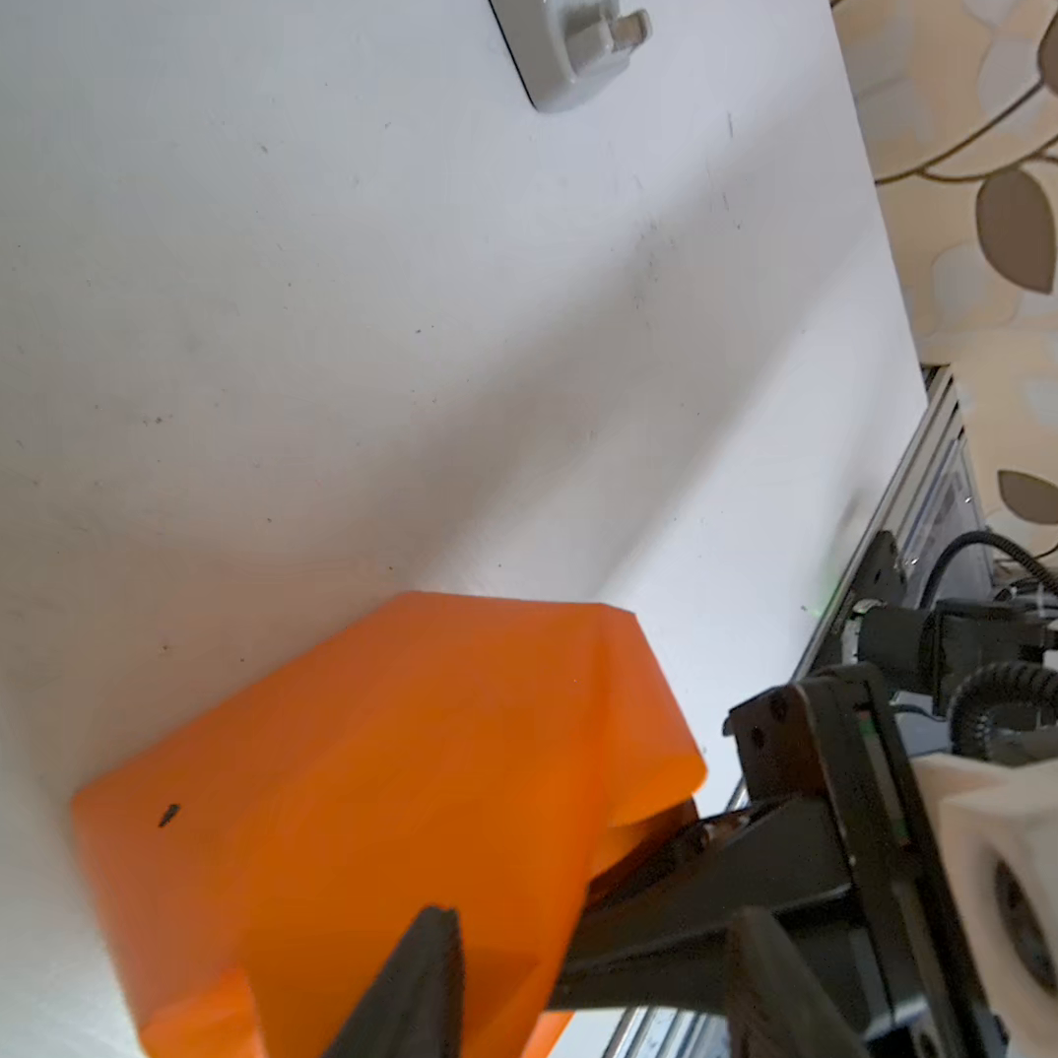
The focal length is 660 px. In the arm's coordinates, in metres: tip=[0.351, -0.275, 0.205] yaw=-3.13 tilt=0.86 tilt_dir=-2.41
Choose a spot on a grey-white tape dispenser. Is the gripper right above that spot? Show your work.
Grey-white tape dispenser: at (575, 55)
Spot straight below the gripper: (501, 901)
Error right in the picture: about 0.111 m
Error up in the picture: about 0.271 m
Picture right, in the arm's axes = (cos(yaw), sin(yaw)) = (cos(-3.13), sin(-3.13)) = (-1.000, -0.012)
Picture up, in the arm's axes = (-sin(yaw), cos(yaw)) = (0.012, -1.000)
Move = error right * picture right + error up * picture up = 0.111 * (-1.000, -0.012) + 0.271 * (0.012, -1.000) = (-0.108, -0.272) m
New position = tip + move = (0.351, -0.275) + (-0.108, -0.272) = (0.243, -0.547) m
Distance to move = sqrt((-0.108)^2 + (-0.272)^2) = 0.293 m
Lined up (within 0.02 m)? 0.293 >= 0.02, so no
